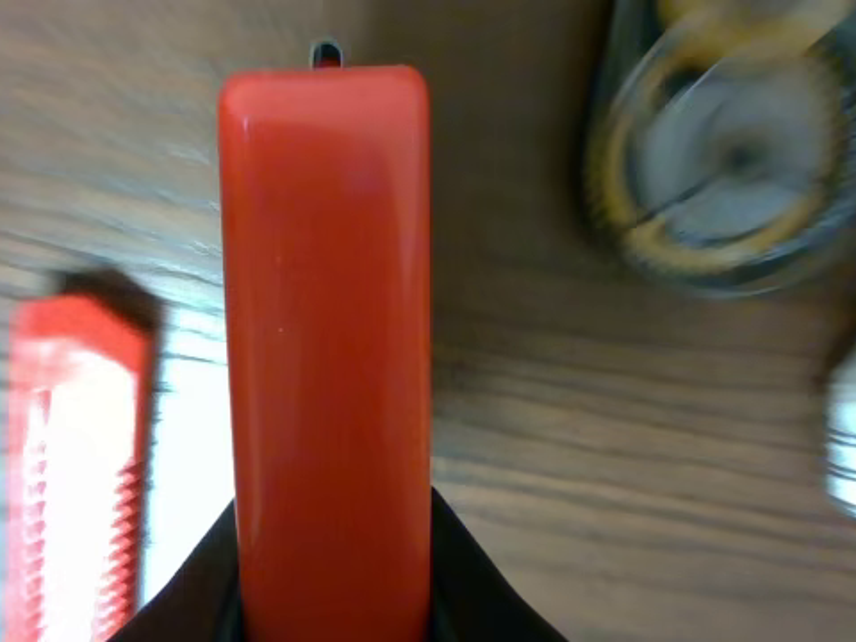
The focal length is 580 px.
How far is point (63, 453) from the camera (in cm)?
11.5
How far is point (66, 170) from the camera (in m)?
0.108
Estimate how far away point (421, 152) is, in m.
0.063
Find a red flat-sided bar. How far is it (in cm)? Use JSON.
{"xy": [325, 168], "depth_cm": 6.1}
